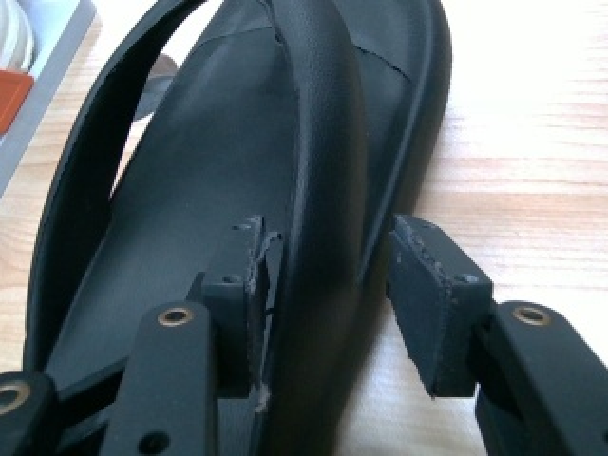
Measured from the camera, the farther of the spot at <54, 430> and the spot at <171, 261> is the spot at <171, 261>.
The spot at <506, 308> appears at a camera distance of 7.1 cm.
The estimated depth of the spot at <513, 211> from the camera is 14.2 cm.
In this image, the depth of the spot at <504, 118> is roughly 15.9 cm.
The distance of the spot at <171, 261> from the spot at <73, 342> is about 4.6 cm.
